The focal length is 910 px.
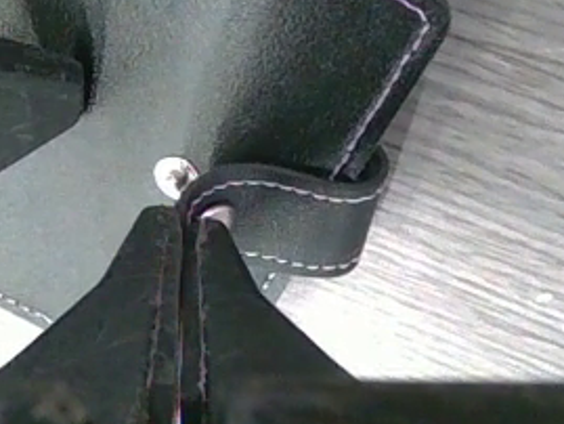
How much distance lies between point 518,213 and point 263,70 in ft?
0.175

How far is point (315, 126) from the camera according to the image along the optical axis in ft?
0.465

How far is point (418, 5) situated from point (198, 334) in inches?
2.35

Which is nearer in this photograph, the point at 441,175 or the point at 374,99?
the point at 374,99

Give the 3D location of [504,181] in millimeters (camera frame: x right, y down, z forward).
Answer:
(37, -6, 158)

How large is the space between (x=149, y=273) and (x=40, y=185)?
0.066 meters

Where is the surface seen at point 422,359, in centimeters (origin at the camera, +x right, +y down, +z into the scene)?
(2.7, 2.9, 18.5)

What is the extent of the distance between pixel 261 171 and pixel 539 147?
0.152ft

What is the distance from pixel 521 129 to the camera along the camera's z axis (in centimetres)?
15.2

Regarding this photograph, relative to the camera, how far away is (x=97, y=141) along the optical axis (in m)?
0.158

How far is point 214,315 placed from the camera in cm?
9.8

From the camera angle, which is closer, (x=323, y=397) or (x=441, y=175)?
(x=323, y=397)

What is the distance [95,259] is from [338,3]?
0.074 m

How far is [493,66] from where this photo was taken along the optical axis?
0.484 ft

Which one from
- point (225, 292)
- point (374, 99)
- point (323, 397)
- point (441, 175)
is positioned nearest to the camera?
point (323, 397)

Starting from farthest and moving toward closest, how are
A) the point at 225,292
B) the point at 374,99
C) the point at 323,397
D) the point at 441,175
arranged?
the point at 441,175, the point at 374,99, the point at 225,292, the point at 323,397

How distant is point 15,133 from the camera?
0.144 meters

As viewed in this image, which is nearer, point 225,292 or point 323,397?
point 323,397

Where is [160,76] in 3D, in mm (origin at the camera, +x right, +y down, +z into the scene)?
(-20, -22, 145)

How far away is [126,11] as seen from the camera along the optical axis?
0.141 meters

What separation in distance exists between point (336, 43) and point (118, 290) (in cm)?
5.1

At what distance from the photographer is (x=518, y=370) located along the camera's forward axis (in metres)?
0.179

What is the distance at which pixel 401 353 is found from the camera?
18.6 centimetres
